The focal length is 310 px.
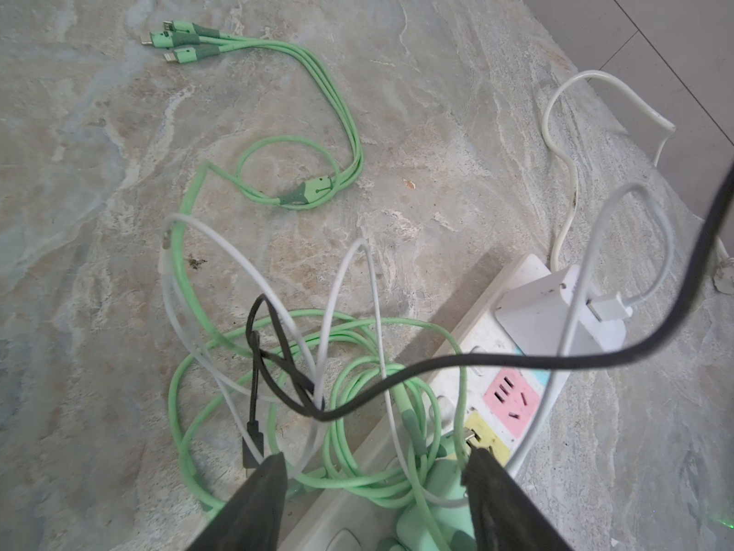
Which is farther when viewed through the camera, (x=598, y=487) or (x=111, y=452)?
(x=598, y=487)

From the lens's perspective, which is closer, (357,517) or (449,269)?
(357,517)

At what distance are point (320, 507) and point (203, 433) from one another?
0.247 ft

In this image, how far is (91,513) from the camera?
0.147 metres

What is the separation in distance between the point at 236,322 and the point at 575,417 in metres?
0.270

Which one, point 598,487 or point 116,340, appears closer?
point 116,340

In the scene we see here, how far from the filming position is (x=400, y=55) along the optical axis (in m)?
0.322

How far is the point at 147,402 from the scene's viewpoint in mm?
169

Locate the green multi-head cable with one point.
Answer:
[312, 191]

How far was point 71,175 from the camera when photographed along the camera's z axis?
0.648ft

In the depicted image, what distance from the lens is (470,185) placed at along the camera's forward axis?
0.958 feet

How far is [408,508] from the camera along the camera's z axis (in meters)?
0.148

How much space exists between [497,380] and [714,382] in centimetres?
29.5

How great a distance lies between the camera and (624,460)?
0.243 metres

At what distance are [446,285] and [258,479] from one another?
19.8 cm

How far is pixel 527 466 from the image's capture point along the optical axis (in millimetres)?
218

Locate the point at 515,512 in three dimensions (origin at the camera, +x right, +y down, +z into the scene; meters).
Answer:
(0.033, 0.049, 0.065)

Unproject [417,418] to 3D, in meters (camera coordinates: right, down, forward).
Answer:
(0.026, 0.069, 0.155)
